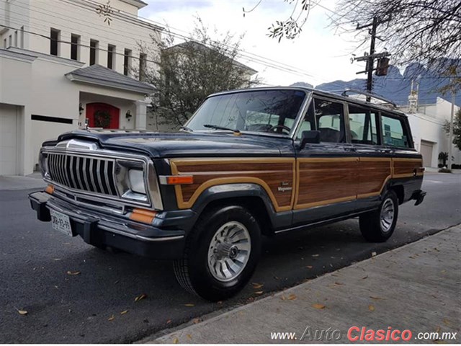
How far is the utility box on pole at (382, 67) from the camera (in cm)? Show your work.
Edges: (384, 57), (380, 76)
Actual span ≈ 40.2 cm
Span in pixels = √((384 − 380)² + (76 − 57)²) = 19 px
Focal length ≈ 380 px
Distance = focal length × actual span / span in pixels = 380 × 40.2 / 19 = 804.0 cm
